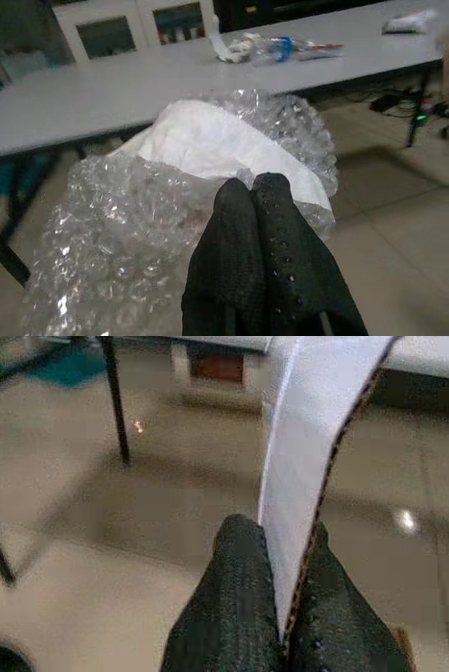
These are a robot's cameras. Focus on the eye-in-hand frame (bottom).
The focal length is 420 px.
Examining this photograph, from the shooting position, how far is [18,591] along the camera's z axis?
1023mm

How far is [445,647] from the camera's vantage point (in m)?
0.92

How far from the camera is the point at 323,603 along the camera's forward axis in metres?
0.07

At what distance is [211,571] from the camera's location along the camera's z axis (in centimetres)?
7.4

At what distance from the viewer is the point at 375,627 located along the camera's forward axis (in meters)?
0.06

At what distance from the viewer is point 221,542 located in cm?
8.2

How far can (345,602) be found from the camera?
0.214 feet

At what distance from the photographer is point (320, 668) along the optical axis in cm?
5.7
